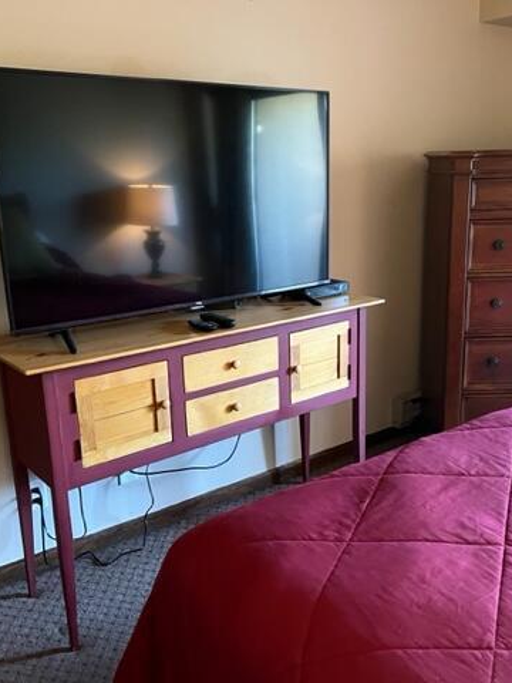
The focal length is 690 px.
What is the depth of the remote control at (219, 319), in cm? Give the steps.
Edges: (200, 314), (234, 325)
Actual size across the view ≈ 12.0 cm
Size in the image = √((234 − 200)² + (325 − 314)²) = 36 px
Distance = focal length × actual size / size in the image = 690 × 12.0 / 36 = 230.0 cm
